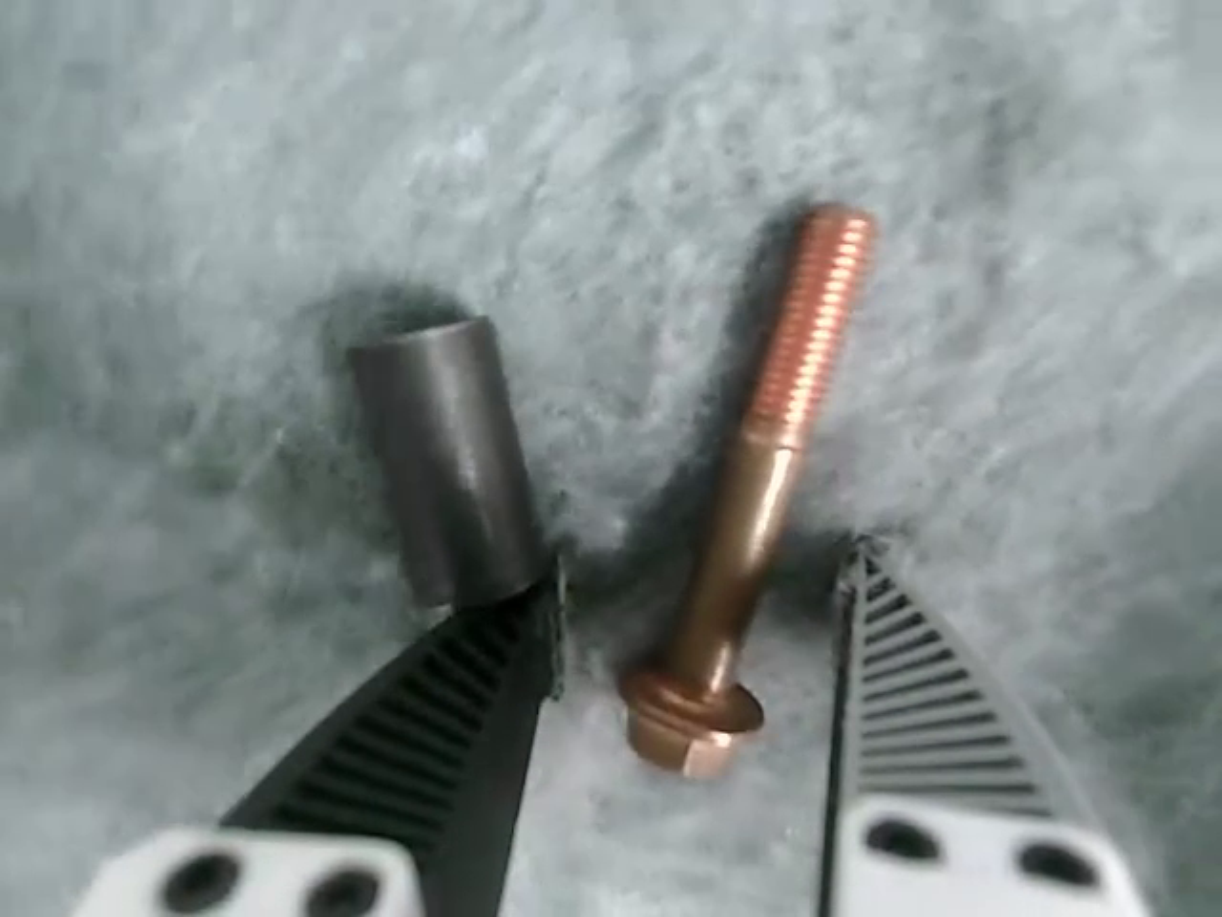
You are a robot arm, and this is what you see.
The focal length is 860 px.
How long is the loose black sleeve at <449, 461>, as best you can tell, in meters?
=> 0.035m
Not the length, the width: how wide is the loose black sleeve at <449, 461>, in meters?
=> 0.018m
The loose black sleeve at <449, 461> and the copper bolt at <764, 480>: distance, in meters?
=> 0.040m
